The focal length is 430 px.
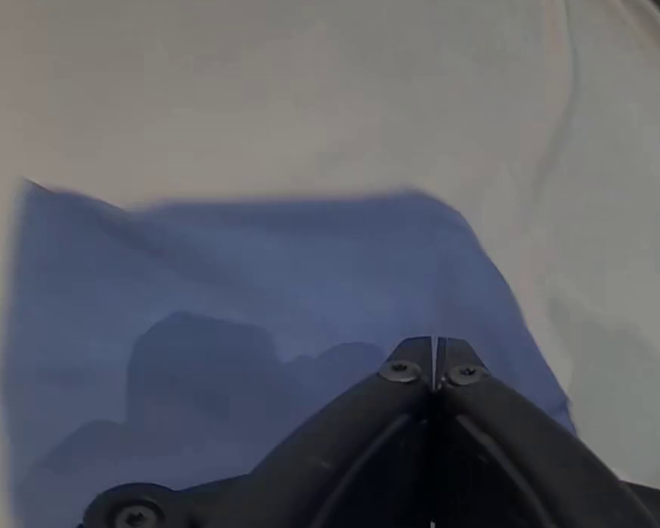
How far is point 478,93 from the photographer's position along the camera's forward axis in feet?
0.989

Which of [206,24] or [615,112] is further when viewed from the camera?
[615,112]

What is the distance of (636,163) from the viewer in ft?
1.039

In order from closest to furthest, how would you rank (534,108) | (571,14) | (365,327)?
(365,327), (534,108), (571,14)

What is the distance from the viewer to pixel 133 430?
0.536 ft

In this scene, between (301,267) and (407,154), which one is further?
(407,154)

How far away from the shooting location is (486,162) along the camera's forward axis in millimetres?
271

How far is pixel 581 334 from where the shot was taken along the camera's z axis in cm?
23.5

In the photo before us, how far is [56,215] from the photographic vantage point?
0.189m

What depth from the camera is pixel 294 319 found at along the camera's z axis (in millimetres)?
199

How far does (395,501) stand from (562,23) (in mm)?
535

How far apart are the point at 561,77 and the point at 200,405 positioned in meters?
0.403

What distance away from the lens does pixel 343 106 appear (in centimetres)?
26.2

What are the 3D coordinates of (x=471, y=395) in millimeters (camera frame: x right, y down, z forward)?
(27, 28, 84)

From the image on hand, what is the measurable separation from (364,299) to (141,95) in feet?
0.556

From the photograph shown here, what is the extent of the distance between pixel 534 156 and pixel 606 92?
183 millimetres

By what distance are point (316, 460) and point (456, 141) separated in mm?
247

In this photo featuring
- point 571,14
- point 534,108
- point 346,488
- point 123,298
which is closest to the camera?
point 346,488

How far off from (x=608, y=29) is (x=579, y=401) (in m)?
0.526

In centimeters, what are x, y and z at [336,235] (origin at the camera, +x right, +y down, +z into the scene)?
(0.3, -1.5, 22.2)

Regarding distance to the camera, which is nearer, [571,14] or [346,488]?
[346,488]

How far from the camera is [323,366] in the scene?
19.4 cm

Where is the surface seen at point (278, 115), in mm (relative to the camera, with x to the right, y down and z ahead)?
(-33, -86, 246)
